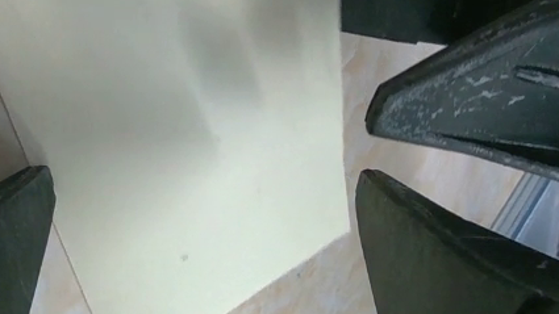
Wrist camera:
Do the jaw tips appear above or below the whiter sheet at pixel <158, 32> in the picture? below
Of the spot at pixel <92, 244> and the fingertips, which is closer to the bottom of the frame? the spot at pixel <92, 244>
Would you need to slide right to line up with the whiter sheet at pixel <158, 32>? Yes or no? no
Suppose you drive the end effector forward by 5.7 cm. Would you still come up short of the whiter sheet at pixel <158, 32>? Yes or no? no
